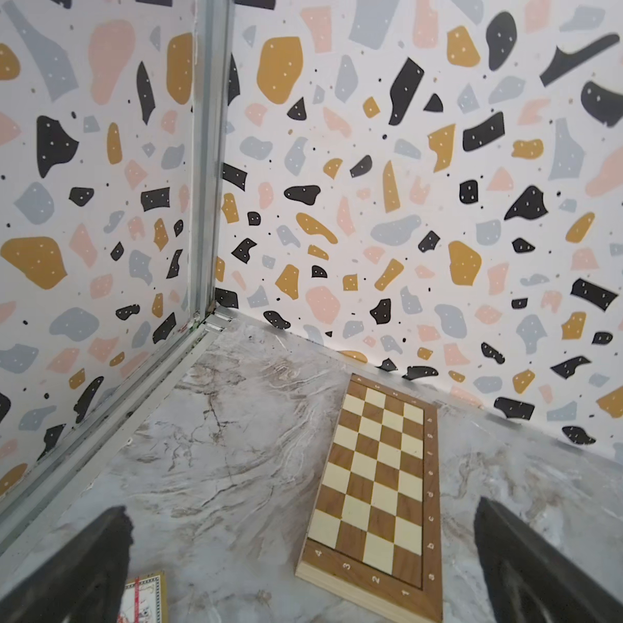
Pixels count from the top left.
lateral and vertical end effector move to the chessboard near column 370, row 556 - right: 2.2 inches, then down: 8.2 inches
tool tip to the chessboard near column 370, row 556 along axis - 4.7 inches
